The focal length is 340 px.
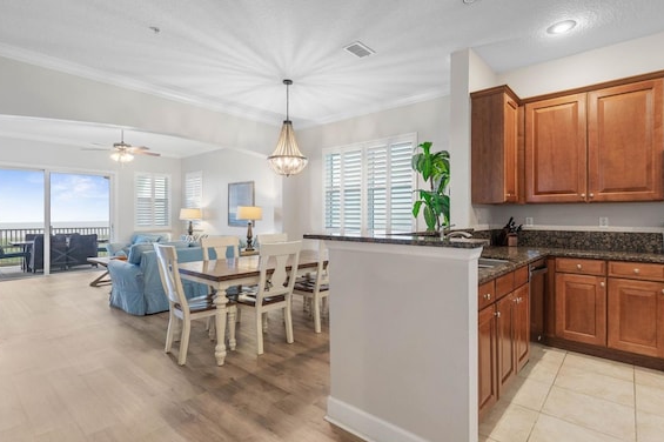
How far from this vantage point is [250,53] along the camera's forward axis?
3.53m

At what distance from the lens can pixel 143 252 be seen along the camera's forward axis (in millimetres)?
4512

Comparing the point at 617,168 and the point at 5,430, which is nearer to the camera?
the point at 5,430

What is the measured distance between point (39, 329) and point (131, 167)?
5.64 meters

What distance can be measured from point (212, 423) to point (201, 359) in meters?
1.07

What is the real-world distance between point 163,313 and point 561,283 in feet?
15.2

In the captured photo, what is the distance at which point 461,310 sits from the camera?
163cm

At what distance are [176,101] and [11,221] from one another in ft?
20.4

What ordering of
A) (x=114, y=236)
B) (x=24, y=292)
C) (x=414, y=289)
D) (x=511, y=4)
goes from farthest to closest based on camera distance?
1. (x=114, y=236)
2. (x=24, y=292)
3. (x=511, y=4)
4. (x=414, y=289)

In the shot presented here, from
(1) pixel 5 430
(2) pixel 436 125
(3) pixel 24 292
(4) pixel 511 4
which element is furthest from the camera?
(3) pixel 24 292

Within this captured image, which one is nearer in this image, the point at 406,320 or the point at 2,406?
the point at 406,320

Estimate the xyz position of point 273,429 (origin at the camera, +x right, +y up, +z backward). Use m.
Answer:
(-0.35, -1.25, -2.10)

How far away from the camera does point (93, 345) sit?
11.6 ft

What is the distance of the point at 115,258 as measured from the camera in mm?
6003

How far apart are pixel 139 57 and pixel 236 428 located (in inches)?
144

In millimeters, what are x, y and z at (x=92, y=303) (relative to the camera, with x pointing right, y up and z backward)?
(-3503, -1208, -5128)

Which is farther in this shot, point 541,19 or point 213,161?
point 213,161

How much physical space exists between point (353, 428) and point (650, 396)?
210 centimetres

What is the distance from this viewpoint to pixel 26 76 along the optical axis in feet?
12.0

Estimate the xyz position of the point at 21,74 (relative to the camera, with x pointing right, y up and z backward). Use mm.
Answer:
(-3243, 1535, -3626)

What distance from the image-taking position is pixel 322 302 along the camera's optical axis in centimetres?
488

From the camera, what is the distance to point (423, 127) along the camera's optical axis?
4.75 meters

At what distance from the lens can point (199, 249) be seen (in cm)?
467
